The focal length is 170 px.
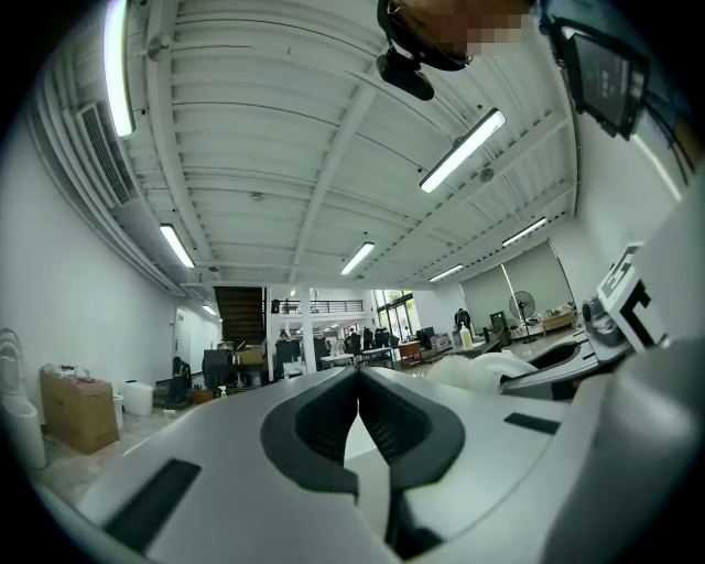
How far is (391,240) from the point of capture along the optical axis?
3265 millimetres

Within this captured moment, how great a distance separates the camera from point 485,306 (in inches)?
192.94

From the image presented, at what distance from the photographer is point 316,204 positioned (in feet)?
6.366

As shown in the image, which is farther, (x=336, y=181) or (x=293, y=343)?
(x=293, y=343)

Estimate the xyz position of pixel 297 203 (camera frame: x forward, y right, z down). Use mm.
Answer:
(2051, -772, -1078)

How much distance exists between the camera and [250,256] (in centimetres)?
297.3

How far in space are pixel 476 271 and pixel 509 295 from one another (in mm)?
1387

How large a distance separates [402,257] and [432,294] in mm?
3096

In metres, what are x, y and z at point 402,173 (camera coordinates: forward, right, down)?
(1.807, 0.588, -1.364)

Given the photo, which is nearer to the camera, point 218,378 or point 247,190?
point 247,190

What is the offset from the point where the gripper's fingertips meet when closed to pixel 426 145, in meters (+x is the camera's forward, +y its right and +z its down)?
(1.344, 0.788, -1.581)

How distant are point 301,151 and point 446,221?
2693 mm

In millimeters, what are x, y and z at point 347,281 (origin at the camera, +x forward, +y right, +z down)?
(4827, -224, -44)

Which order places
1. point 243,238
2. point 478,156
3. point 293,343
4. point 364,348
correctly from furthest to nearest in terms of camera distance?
point 364,348 → point 293,343 → point 243,238 → point 478,156

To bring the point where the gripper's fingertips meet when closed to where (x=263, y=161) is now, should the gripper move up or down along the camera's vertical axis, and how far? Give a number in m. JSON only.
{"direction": "up", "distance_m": 1.344}

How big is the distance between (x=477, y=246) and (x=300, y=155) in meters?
4.256

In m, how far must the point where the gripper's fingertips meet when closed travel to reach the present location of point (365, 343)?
5.313

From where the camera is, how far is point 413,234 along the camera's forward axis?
2.961m

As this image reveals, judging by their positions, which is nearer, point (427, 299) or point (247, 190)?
point (247, 190)

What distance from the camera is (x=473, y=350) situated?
4.629 ft

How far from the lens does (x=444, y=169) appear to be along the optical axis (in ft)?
4.657

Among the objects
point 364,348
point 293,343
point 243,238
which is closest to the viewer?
point 243,238

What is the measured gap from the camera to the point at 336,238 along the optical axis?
2.965m

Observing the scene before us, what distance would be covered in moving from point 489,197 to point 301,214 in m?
3.115

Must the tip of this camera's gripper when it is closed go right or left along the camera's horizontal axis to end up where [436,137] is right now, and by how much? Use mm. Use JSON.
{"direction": "right", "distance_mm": 870}

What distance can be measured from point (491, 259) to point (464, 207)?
3395mm

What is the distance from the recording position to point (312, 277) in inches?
171.23
